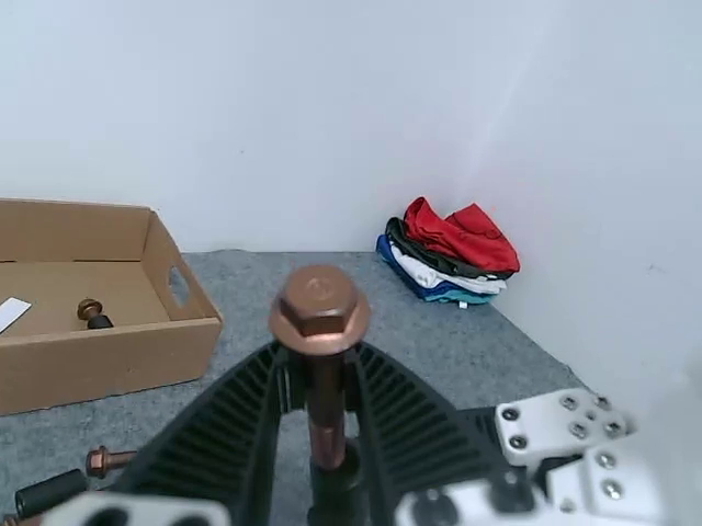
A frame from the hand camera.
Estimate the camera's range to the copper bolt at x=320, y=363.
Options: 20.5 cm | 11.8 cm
11.8 cm
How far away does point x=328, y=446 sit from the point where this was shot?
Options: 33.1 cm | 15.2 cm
15.2 cm
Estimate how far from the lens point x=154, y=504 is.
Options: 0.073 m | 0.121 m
0.073 m
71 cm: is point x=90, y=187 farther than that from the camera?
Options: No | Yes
No
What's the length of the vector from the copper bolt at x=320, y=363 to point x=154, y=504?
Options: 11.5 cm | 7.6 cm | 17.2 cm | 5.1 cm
5.1 cm
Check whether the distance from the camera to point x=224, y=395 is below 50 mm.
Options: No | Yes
No
